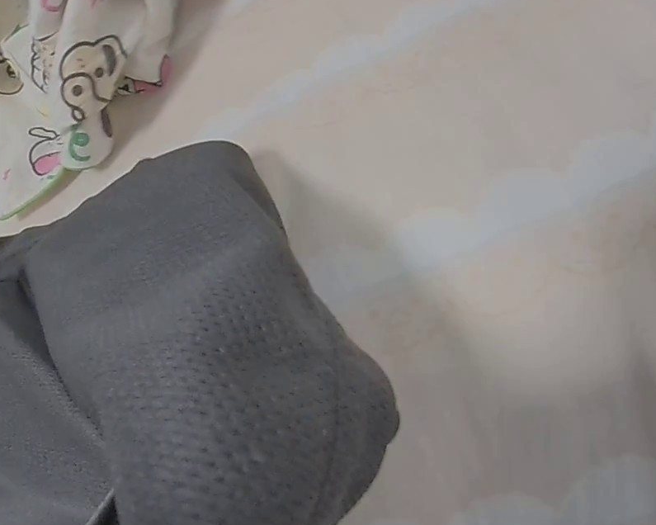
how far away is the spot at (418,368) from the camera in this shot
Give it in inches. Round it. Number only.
5
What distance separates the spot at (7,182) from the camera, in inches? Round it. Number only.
8
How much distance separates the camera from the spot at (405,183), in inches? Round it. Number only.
5
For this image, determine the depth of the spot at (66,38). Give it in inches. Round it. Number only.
5
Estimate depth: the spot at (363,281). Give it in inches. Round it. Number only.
5
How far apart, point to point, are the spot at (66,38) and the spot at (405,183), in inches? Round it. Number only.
6
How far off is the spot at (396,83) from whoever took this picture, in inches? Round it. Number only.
6
